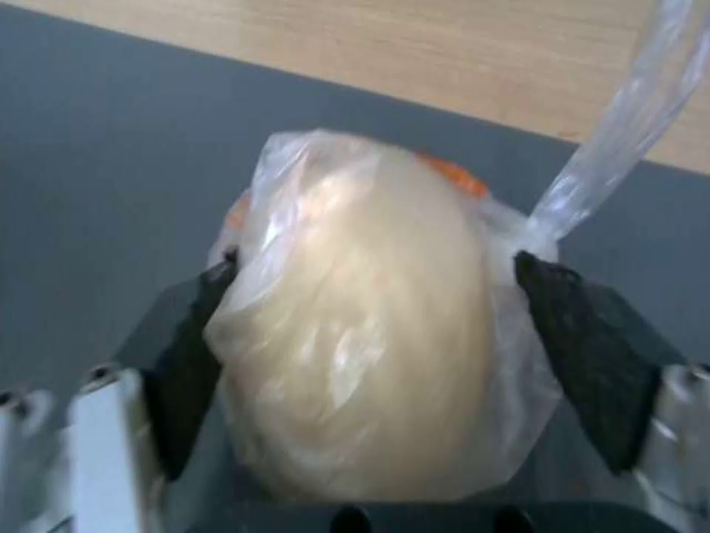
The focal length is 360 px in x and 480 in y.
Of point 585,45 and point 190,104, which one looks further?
point 585,45

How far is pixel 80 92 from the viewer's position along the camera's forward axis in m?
0.192

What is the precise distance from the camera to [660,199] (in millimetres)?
164

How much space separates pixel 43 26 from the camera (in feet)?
0.738

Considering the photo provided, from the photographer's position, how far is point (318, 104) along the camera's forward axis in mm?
195

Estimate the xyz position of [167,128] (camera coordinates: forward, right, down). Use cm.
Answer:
(18.0, -9.6, -5.3)

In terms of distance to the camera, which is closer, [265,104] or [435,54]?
[265,104]

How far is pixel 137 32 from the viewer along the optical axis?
0.228 meters

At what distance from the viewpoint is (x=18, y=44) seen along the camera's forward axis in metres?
0.211

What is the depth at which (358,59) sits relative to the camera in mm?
221

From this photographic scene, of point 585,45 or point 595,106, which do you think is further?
point 585,45

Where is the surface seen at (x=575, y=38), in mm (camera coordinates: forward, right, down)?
(249, 153, -120)

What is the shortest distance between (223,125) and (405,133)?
94mm

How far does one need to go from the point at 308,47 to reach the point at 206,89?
6.7 centimetres

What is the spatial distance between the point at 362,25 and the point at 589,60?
0.151 m

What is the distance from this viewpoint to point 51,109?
18.3cm

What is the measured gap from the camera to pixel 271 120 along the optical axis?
0.615 feet

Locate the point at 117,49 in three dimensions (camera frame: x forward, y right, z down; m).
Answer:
(0.214, -0.144, -0.098)

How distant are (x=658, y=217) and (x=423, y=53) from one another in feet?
0.468

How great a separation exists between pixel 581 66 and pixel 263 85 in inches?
7.82

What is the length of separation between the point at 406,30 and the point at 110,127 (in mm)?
183
